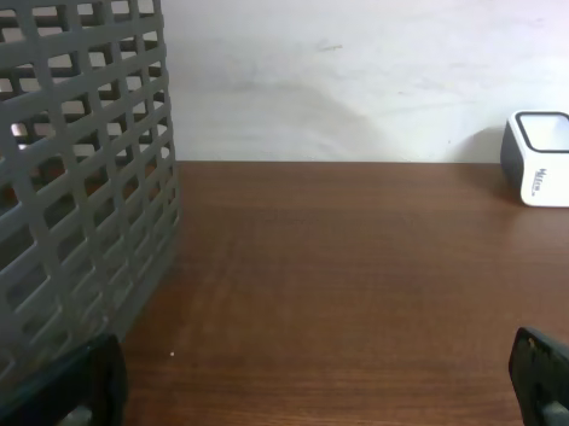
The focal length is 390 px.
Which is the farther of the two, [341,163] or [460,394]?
[341,163]

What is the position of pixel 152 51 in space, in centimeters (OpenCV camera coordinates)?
(-10.9, -13.5, 33.7)

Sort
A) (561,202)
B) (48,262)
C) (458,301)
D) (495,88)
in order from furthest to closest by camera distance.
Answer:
(495,88) > (561,202) > (458,301) > (48,262)

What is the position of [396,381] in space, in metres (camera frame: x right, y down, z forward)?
(0.081, 0.122, 0.276)

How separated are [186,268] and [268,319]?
4.61 inches

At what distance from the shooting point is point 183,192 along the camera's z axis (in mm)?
567

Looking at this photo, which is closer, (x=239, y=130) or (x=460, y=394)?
(x=460, y=394)

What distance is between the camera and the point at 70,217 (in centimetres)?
23.1

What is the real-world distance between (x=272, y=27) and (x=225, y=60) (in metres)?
0.086

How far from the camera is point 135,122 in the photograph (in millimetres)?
314

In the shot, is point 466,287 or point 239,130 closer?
point 466,287

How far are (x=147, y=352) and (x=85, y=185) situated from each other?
0.149 meters

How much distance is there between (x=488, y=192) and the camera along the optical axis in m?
0.507

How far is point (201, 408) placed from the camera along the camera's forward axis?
27.3cm

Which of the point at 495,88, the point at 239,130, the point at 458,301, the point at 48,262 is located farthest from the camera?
the point at 239,130

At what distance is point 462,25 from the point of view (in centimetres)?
50.4

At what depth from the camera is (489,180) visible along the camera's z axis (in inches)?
21.03

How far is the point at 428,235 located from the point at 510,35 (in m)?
0.308

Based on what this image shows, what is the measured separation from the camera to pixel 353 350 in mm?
303

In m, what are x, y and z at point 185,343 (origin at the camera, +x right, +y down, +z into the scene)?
(-0.079, 0.106, 0.325)

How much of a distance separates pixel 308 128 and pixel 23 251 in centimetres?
47.0

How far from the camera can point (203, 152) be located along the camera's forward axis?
666mm

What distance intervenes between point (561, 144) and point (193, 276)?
1.519 feet
